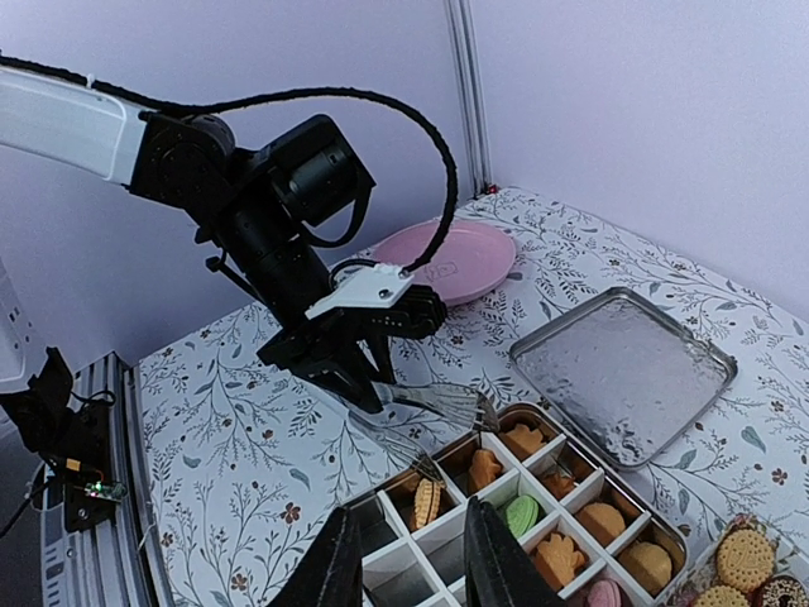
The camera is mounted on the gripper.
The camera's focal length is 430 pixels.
- Starting from the middle of the photo, should the arm slide right or left to touch the lid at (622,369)?
[1] right [2] left
- [1] right
- Would a small pan to the right move the lid closer to the edge of the picture?
[1] no [2] yes
- [1] no
